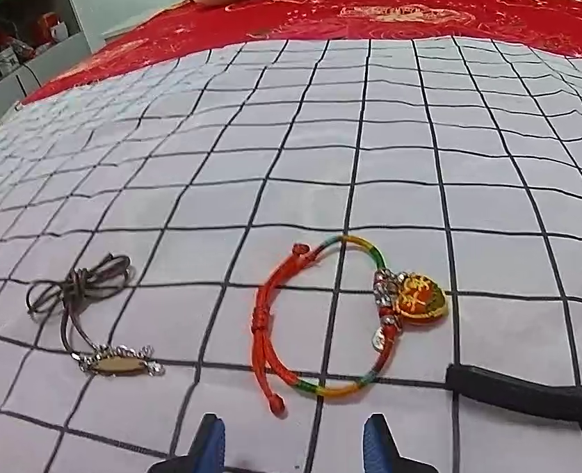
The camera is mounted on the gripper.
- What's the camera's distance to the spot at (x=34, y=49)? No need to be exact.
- Approximately 1698 mm.
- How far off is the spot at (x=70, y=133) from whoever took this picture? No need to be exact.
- Approximately 387 mm.
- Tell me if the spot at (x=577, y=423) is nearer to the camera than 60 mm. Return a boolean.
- False
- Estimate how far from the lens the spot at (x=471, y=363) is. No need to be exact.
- Approximately 135 mm.
